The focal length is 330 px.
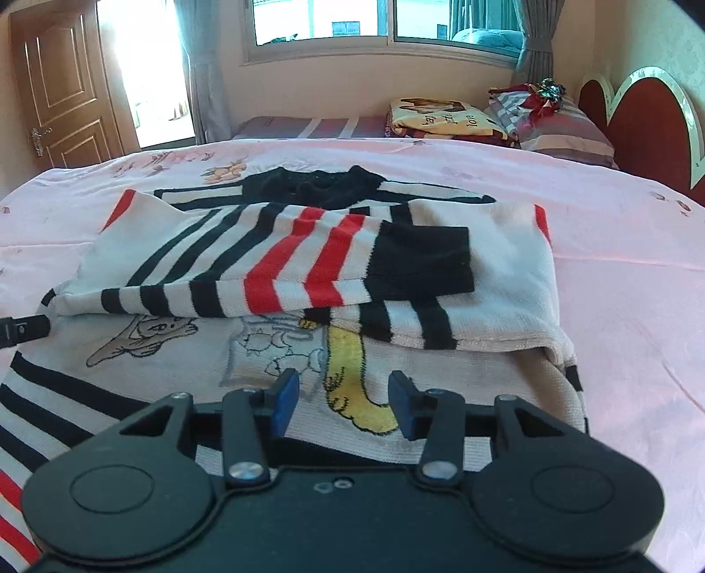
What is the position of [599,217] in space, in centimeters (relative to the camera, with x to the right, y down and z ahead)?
(31.2, -10.0, 30.6)

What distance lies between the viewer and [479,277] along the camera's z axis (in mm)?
219

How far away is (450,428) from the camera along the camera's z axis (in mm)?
74

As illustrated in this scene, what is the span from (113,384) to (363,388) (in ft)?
0.556

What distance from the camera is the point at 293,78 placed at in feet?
5.055

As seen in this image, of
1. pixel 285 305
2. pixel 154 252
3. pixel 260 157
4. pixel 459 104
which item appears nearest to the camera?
pixel 285 305

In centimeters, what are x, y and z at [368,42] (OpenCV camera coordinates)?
(12.5, -141.0, 139.1)

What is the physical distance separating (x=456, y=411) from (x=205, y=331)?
0.180m

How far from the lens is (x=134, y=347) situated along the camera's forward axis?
201 millimetres

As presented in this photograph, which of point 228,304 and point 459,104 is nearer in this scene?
point 228,304

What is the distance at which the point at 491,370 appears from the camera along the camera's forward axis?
178mm

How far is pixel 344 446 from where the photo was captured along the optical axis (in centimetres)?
15.4

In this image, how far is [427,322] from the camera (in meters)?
0.197

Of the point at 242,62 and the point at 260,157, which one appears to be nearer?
the point at 260,157

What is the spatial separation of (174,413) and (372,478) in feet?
0.185

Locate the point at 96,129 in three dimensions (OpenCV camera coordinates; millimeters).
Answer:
(-1755, -1194, 1565)

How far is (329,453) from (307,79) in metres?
1.926

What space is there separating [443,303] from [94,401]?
0.247 m

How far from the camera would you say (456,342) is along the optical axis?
182mm

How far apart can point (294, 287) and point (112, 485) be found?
0.183 meters

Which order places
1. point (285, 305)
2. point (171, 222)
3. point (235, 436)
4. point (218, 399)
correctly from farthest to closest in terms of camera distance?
1. point (171, 222)
2. point (285, 305)
3. point (218, 399)
4. point (235, 436)

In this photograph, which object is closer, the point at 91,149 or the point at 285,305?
the point at 285,305

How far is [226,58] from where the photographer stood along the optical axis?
1459 millimetres
